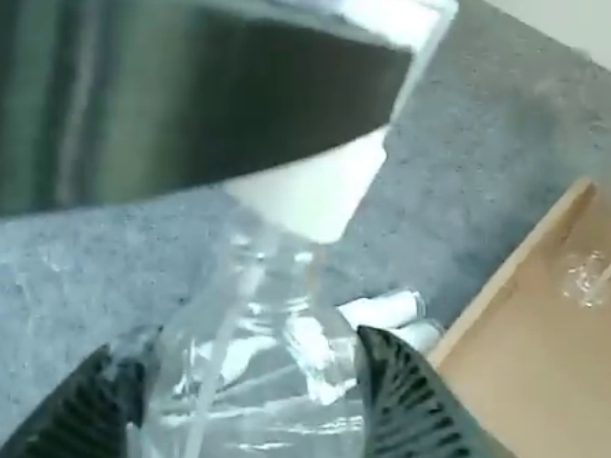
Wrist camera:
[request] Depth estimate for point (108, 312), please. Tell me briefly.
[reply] From where the picture was taken, point (108, 312) is about 28.2 cm away.
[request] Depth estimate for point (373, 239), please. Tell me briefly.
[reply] From where the picture was taken, point (373, 239) is about 32.7 cm away.
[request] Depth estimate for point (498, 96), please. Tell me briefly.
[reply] From where the picture was taken, point (498, 96) is about 42.5 cm away.
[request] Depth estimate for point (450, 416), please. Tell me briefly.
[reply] From where the picture was taken, point (450, 416) is about 9.5 cm away.
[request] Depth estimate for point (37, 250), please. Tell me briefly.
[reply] From where the picture was taken, point (37, 250) is about 30.1 cm away.
